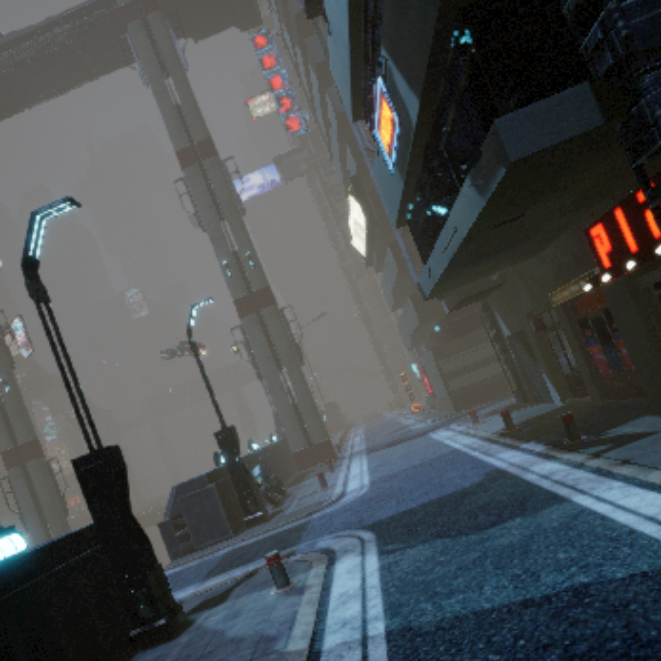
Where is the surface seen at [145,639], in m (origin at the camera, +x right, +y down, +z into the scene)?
(-2.71, 4.55, 8.50)

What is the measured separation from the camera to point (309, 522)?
567 inches

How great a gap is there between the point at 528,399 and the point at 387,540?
531 inches

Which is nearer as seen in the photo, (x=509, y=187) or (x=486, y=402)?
(x=509, y=187)

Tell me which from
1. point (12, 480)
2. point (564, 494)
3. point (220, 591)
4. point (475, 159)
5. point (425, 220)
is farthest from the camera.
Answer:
point (12, 480)

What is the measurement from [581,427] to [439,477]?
325 centimetres

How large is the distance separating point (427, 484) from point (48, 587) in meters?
8.24

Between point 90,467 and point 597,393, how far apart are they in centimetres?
1183

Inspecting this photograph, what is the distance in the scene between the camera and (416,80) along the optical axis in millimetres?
9231

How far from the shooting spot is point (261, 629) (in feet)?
24.5

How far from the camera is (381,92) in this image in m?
11.1

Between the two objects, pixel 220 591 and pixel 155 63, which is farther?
pixel 155 63

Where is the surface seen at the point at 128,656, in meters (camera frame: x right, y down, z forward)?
(-3.00, 4.86, 8.58)

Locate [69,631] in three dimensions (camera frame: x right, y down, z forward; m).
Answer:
(-3.49, 4.04, 7.73)

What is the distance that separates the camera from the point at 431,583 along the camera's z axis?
22.4 ft

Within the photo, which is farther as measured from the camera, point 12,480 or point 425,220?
point 12,480

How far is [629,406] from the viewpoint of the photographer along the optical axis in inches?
522

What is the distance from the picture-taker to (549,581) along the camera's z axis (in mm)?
5647

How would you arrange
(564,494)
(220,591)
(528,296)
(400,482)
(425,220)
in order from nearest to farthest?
1. (564,494)
2. (220,591)
3. (425,220)
4. (400,482)
5. (528,296)

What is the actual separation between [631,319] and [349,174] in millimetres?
27346

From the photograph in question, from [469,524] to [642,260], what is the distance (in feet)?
16.3

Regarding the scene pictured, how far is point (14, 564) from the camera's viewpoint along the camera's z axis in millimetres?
7479

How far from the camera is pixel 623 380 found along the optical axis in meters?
13.7
